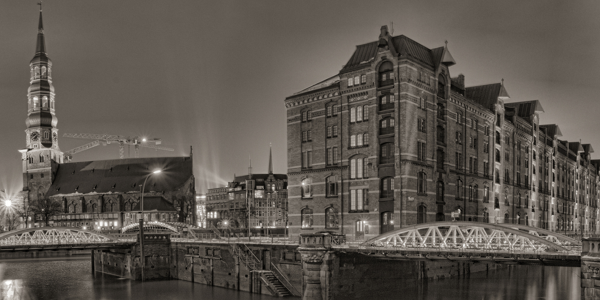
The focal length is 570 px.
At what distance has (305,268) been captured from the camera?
4494 centimetres

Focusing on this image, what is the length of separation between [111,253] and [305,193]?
1025 inches

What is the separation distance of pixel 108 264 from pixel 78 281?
220 inches

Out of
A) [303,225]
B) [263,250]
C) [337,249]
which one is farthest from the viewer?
[303,225]

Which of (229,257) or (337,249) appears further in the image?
(229,257)

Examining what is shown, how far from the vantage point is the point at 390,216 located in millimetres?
57563

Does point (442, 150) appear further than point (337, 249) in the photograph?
Yes

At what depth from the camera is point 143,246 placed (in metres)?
63.4

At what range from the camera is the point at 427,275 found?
58.9 m

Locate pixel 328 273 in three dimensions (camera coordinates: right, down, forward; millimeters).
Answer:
(2227, 9556, 44600)

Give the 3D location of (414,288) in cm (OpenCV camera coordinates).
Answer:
(1086, 1316, 5464)

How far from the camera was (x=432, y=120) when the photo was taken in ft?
201

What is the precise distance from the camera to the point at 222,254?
57.6m

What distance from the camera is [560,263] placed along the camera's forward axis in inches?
1434

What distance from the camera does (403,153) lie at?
56822 mm

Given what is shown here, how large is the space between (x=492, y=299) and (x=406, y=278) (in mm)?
7963

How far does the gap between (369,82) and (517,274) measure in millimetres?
32366

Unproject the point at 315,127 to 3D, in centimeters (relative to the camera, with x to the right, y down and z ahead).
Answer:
(175, -248, 6404)

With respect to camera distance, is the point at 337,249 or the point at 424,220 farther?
the point at 424,220

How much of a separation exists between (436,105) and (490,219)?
23.0 m

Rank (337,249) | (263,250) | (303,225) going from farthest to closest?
(303,225) → (263,250) → (337,249)

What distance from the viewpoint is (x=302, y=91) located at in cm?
6731

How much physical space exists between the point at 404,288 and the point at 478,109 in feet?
96.5
